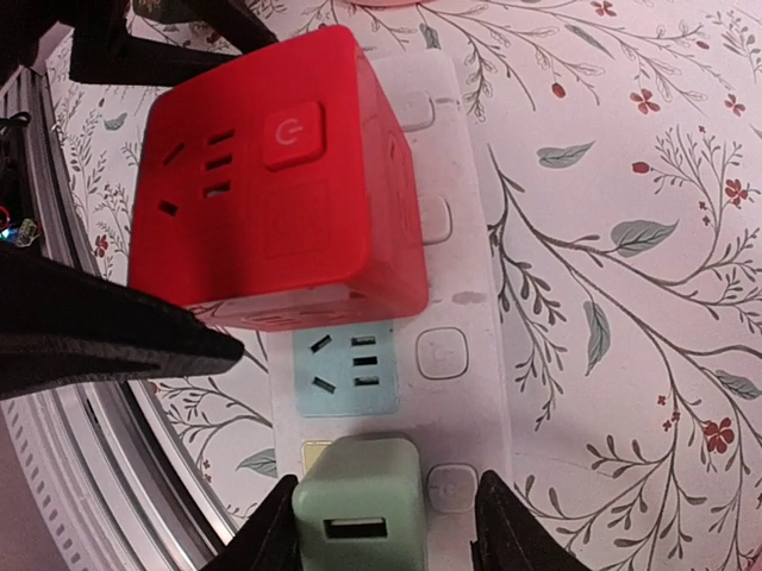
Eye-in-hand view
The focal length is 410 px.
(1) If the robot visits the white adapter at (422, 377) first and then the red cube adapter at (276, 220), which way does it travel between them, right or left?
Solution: Left
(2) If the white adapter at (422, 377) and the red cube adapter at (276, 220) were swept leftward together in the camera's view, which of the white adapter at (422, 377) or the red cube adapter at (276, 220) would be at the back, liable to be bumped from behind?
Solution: The white adapter
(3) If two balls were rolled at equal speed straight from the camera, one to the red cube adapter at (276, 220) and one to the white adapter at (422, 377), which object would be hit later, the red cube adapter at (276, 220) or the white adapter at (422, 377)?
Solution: The white adapter
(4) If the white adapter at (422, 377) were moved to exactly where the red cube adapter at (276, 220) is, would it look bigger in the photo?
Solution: Yes
